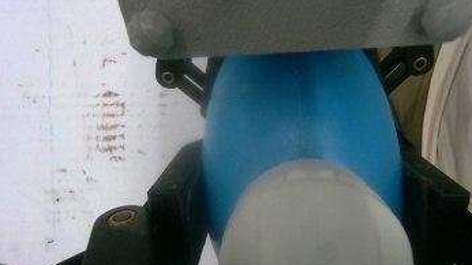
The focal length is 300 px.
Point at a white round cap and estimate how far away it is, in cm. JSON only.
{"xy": [315, 249], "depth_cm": 5.5}
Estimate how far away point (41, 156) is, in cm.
31.0
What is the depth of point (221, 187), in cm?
7.8
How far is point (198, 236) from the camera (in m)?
0.080
